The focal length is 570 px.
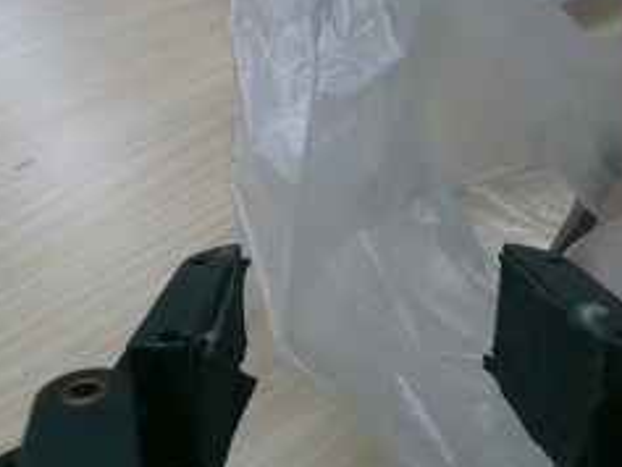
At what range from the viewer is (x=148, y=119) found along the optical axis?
28.9cm

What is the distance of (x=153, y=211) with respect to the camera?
0.246m

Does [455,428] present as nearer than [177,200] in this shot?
Yes

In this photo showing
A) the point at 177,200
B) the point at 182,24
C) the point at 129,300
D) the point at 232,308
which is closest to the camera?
the point at 232,308

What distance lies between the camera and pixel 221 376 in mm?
87

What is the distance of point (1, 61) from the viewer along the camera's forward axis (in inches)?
13.26

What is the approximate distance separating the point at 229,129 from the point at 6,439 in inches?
6.35

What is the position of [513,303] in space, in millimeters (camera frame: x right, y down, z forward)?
(33, 11, 91)

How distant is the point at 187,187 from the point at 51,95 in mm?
114

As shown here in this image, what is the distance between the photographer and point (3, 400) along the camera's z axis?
19.2 cm

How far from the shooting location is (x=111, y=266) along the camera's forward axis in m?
0.227

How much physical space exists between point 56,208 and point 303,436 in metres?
0.152

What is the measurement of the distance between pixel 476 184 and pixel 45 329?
0.177 metres

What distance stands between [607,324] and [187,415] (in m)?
0.055

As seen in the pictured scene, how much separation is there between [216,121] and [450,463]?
7.71 inches

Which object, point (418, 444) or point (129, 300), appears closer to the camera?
point (418, 444)

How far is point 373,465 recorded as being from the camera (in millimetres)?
167

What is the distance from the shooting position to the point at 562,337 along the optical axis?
2.94 inches

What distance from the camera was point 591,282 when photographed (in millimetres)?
82

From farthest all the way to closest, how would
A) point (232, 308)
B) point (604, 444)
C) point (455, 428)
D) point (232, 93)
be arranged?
1. point (232, 93)
2. point (455, 428)
3. point (232, 308)
4. point (604, 444)

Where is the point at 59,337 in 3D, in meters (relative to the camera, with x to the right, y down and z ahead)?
(-0.091, 0.037, 0.206)

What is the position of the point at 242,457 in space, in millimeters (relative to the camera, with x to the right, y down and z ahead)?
(-21, 68, 172)

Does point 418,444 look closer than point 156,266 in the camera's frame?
Yes
